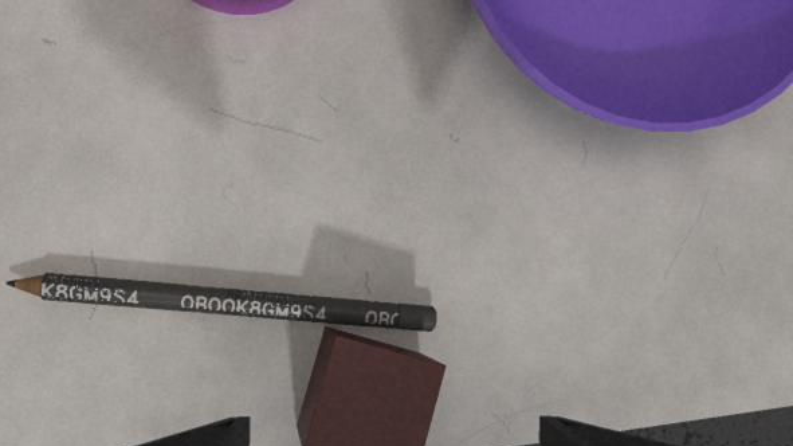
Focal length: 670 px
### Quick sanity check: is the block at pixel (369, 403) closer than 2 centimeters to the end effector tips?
Nope

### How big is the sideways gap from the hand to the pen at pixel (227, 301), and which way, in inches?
Left 2.0 inches

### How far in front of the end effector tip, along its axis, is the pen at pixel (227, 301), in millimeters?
76 millimeters

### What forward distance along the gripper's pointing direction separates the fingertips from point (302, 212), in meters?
0.094 meters

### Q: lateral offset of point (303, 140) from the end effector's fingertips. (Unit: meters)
Left 0.027 meters

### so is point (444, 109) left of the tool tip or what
Nope

